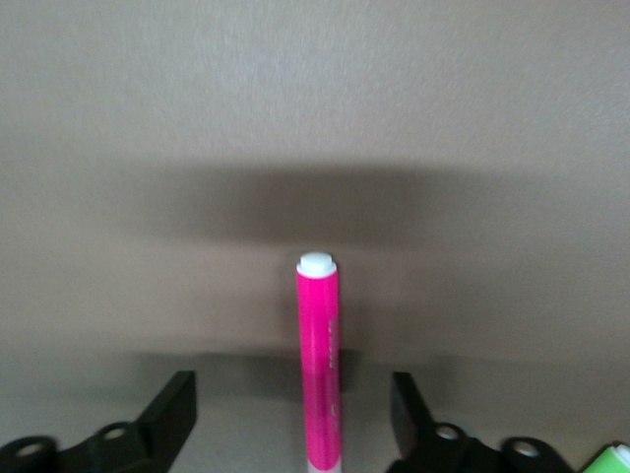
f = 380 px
To reach the pink marker seen at (320,368), how far do I go left or right, up or down, forward or back, in cm? -> 1.1 cm right, 1.2 cm up and 1.0 cm back to reach the pink marker seen at (320,368).
